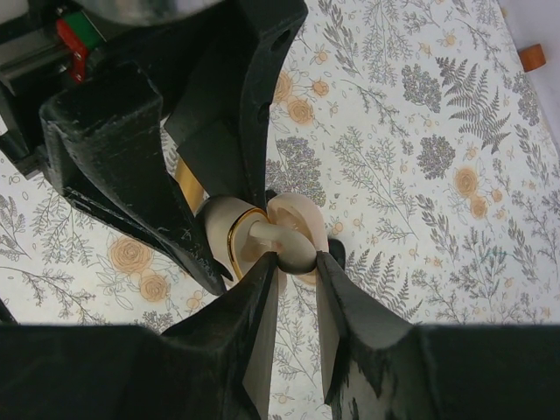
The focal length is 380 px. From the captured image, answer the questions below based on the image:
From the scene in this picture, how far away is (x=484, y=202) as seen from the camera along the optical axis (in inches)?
20.18

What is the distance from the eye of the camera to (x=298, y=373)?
0.430 meters

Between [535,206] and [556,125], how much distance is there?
13.2cm

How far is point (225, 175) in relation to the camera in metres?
0.160

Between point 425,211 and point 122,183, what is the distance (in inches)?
17.61

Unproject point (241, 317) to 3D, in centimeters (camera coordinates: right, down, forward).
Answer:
(-0.8, 2.4, 8.3)

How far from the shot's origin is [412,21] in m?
0.485

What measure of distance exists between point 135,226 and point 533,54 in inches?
23.91

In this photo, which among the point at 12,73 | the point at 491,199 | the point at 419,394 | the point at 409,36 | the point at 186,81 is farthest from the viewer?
the point at 491,199

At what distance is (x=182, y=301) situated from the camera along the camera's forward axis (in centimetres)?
39.6

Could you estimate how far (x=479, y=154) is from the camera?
1.679ft

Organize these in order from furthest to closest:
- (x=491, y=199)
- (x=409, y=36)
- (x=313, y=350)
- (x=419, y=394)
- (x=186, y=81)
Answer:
1. (x=491, y=199)
2. (x=409, y=36)
3. (x=313, y=350)
4. (x=186, y=81)
5. (x=419, y=394)

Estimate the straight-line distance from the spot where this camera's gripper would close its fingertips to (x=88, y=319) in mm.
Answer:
305

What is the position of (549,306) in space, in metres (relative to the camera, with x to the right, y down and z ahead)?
(0.406, 0.146, 0.544)

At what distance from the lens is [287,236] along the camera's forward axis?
13.9cm

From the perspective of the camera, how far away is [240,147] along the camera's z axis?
0.454 ft

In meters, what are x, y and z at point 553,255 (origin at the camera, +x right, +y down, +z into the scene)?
(0.415, 0.070, 0.549)

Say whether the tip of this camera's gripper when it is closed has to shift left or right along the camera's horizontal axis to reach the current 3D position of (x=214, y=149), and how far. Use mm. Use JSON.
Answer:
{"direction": "left", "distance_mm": 32}

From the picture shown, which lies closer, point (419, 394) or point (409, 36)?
point (419, 394)

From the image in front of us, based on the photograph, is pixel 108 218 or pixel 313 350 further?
pixel 313 350

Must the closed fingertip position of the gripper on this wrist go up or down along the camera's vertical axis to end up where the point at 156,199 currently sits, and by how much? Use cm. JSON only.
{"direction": "up", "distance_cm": 2.3}

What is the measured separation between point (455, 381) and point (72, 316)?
0.408 metres

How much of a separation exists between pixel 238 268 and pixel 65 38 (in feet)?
0.304

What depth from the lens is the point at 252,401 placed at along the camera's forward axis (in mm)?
76

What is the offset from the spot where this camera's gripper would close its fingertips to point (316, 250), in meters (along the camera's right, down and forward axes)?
(0.007, -0.005, -0.008)

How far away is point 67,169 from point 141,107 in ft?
0.169

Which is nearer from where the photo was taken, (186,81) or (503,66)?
(186,81)
